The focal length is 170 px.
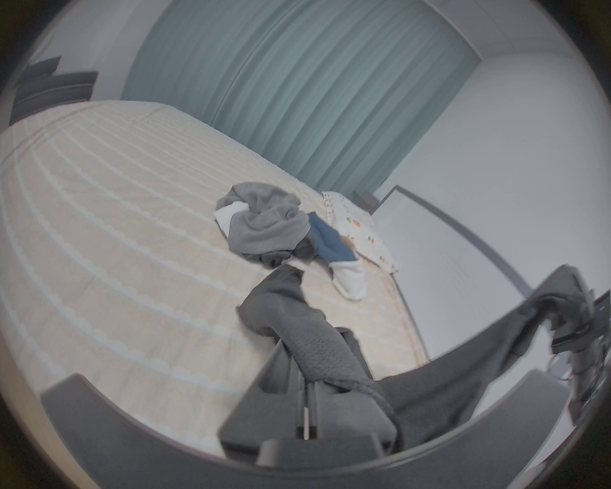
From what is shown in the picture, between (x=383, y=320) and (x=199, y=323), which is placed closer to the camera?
(x=199, y=323)

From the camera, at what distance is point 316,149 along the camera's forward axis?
1.37m

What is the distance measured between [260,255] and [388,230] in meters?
0.95

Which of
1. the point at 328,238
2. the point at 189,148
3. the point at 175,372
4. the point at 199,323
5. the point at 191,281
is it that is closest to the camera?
the point at 175,372

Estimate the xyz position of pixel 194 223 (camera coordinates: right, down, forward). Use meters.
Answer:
(-0.243, -0.044, 0.321)

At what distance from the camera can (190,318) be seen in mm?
197

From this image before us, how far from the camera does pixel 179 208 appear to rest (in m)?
0.32

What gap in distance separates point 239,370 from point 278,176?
3.222ft

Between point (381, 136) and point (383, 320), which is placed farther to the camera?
point (381, 136)

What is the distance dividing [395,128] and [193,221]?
174.1 centimetres

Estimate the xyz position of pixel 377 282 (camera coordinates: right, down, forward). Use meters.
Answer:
(0.325, 0.173, 0.699)

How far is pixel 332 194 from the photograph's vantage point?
3.872 feet

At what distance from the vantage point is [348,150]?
1377 mm

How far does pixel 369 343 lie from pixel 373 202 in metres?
1.26

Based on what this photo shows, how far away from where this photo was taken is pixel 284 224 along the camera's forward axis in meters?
0.36

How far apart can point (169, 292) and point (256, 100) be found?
164.7 cm

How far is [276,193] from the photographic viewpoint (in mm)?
438

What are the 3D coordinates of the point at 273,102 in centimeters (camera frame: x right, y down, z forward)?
(-27.9, -123.0, 114.7)

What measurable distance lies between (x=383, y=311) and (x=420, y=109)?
1793 mm

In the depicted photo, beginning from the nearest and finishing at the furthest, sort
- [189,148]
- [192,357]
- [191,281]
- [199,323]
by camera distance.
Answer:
[192,357] → [199,323] → [191,281] → [189,148]

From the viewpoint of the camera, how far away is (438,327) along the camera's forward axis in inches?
18.56

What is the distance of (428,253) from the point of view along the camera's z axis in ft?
2.24

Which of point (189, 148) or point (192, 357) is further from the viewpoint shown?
point (189, 148)
